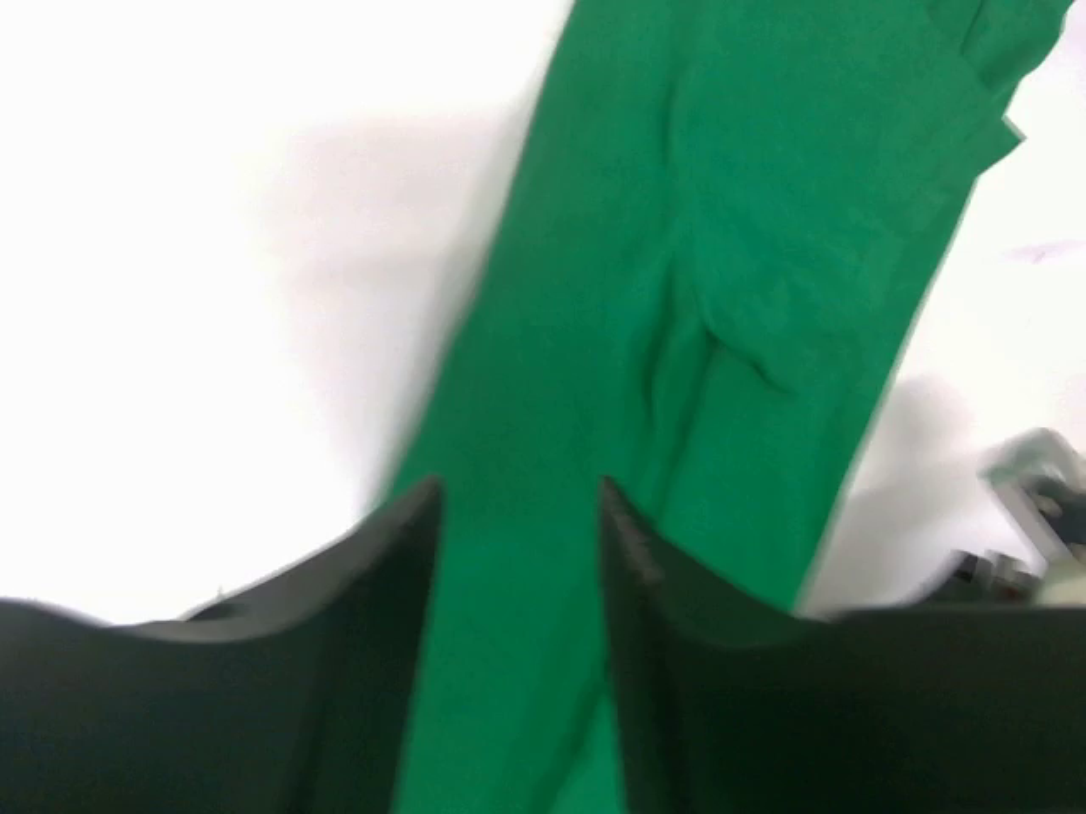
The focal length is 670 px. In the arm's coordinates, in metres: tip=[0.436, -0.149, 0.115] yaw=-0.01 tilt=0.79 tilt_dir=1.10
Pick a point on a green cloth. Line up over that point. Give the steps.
Green cloth: pixel (749, 170)
Spot straight below the gripper: (413, 408)
Offset right in the picture ~ 0.141 m
Offset up in the picture ~ 0.091 m
Picture right, in the arm's axes = (cos(yaw), sin(yaw)) = (cos(-0.01), sin(-0.01)) = (1.000, -0.010)
Picture up, in the arm's axes = (-sin(yaw), cos(yaw)) = (0.010, 1.000)
Move = offset right * picture right + offset up * picture up = 0.141 * (1.000, -0.010) + 0.091 * (0.010, 1.000) = (0.142, 0.090) m
Target = tip + move = (0.436, -0.149) + (0.142, 0.090) = (0.578, -0.059) m
Distance to move = sqrt(0.142**2 + 0.090**2) = 0.168 m
Lined up already (within 0.02 m)? 0.168 >= 0.02, so no
